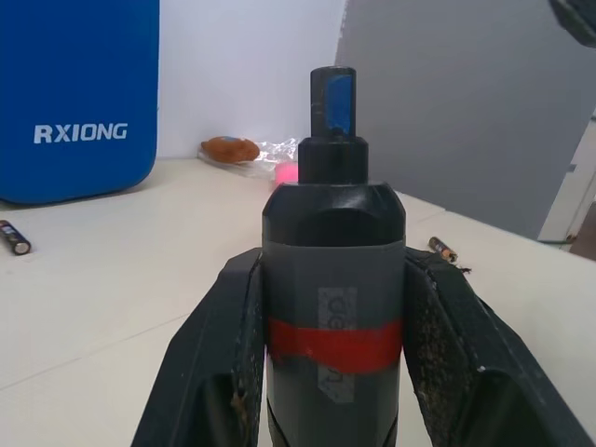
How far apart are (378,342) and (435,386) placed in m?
0.014

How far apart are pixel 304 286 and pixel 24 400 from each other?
0.182 metres

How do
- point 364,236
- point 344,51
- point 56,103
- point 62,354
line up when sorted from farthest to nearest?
1. point 344,51
2. point 56,103
3. point 62,354
4. point 364,236

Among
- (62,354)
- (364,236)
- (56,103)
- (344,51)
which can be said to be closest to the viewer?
(364,236)

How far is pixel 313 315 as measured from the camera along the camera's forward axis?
75 mm

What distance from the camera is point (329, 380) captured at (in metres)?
0.077

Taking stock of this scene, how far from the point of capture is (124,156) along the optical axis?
435mm

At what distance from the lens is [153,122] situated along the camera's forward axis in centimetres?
45.1

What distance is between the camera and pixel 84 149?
1.292ft

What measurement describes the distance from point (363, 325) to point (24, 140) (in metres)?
0.399

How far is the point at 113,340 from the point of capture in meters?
0.224

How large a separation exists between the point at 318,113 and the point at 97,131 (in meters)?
0.395

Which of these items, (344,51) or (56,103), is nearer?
(56,103)

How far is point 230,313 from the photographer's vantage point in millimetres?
67

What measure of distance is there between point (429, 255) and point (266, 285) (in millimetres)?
37

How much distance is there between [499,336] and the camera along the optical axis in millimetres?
61

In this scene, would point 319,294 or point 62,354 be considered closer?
point 319,294

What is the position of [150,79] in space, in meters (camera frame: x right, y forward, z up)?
(-0.170, 0.428, 0.169)

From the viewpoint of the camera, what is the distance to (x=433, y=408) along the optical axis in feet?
0.226

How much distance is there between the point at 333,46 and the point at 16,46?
694mm

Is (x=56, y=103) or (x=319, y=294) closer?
(x=319, y=294)

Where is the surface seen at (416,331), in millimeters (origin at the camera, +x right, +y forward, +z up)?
(25, 75, -22)

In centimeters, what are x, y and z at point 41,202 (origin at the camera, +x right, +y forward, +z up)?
(-26.4, 37.9, 2.3)
